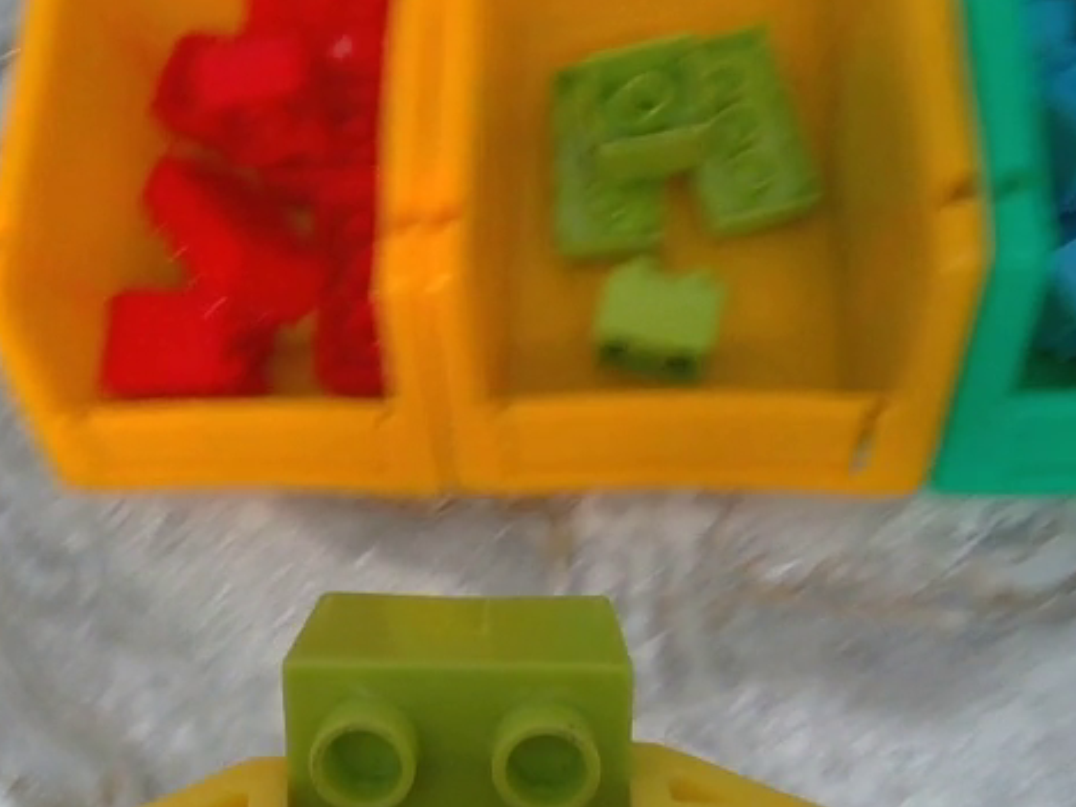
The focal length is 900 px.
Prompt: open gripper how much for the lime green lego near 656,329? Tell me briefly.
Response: Around 32 millimetres, I'd say.

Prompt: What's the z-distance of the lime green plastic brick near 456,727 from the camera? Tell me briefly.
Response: 78 millimetres or so.

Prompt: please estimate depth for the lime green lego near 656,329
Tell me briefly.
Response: 242 millimetres, roughly.

